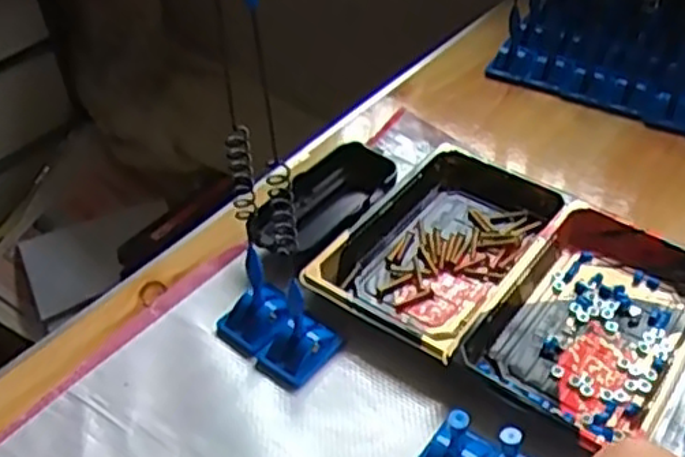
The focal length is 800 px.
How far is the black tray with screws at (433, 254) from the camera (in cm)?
52.1
